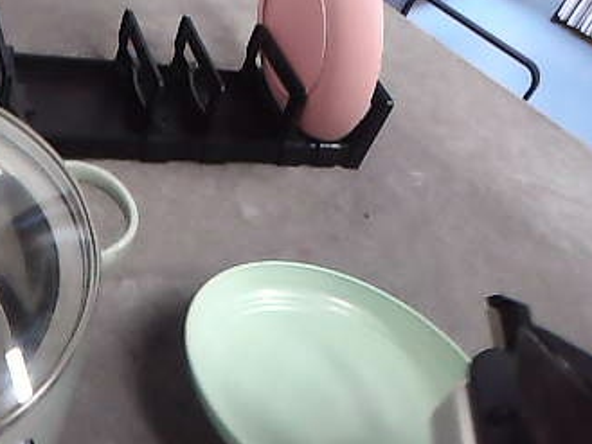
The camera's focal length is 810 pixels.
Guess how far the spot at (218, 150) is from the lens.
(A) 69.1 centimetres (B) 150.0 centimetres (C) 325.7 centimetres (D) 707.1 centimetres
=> A
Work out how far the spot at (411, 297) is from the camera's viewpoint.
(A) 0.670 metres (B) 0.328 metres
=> A
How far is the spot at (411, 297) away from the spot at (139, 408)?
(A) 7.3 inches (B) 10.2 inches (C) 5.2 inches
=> B
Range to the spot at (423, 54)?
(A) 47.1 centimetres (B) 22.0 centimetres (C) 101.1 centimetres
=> C
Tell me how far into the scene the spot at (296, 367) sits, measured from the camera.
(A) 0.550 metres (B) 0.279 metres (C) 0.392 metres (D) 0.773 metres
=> A
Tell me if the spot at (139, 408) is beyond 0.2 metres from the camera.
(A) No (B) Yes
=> B
